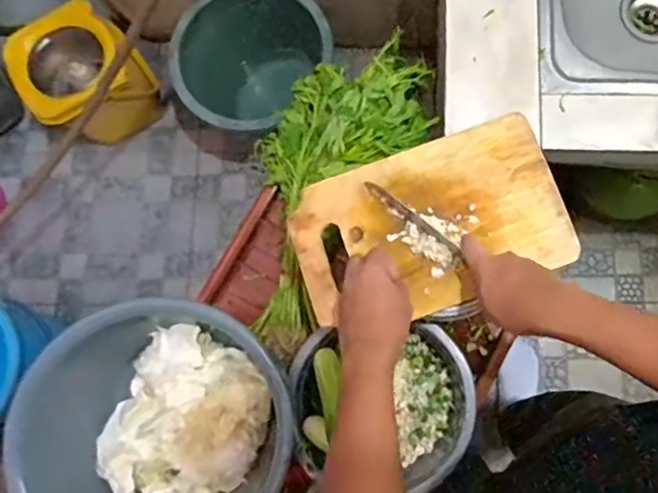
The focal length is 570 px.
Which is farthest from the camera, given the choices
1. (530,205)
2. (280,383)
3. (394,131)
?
(394,131)

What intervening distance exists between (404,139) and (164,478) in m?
0.548

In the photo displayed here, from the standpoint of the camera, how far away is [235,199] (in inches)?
59.81

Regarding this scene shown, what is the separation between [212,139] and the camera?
1.539 m

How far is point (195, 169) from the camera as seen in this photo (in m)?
1.522

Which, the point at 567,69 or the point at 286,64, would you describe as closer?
the point at 567,69

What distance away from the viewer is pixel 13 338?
1288 millimetres

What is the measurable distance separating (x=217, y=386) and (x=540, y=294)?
0.431 meters

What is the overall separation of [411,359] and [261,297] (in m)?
0.242

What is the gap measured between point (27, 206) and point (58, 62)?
41.3 cm

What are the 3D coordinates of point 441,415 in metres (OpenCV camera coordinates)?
(0.150, 0.225, 0.746)

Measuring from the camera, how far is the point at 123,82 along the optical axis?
140.3 centimetres

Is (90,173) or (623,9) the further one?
(90,173)

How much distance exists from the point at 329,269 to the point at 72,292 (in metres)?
1.114

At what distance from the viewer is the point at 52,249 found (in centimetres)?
158.6

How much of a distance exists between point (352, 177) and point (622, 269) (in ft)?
3.187

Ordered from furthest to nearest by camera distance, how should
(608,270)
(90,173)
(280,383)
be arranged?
(90,173), (608,270), (280,383)

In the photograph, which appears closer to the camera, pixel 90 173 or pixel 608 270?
pixel 608 270

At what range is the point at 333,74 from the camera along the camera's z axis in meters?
0.855

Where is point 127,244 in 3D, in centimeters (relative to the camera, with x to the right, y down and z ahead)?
(-50.1, -0.8, 153.8)

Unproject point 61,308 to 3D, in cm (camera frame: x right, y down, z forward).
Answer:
(-64.9, 15.2, 153.1)

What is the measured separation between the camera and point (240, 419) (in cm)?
73.2

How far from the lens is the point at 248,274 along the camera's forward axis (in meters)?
0.859
